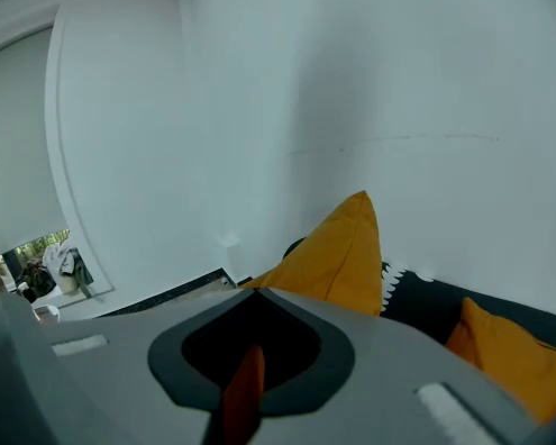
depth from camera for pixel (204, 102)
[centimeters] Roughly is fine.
85 centimeters
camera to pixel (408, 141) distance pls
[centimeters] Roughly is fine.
27 centimeters
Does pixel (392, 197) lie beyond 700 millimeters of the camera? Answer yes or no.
no
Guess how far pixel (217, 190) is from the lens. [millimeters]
1072 millimeters
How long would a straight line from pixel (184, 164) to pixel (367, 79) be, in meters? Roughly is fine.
1.12 meters
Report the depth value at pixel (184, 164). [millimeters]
1005 millimeters
